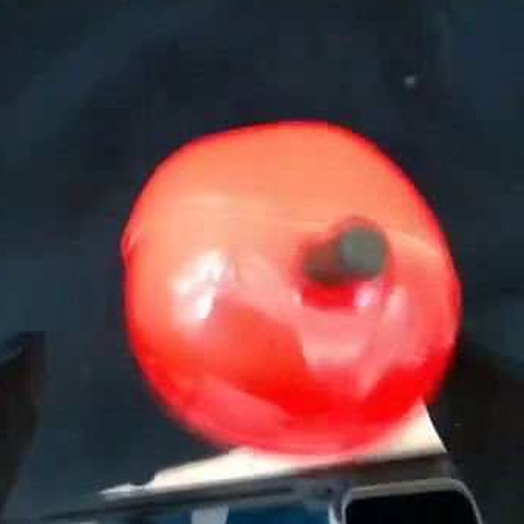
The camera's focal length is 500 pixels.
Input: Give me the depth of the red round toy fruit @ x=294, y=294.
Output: I'd estimate 71 mm.
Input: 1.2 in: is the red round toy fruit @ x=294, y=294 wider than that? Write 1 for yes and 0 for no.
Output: 1
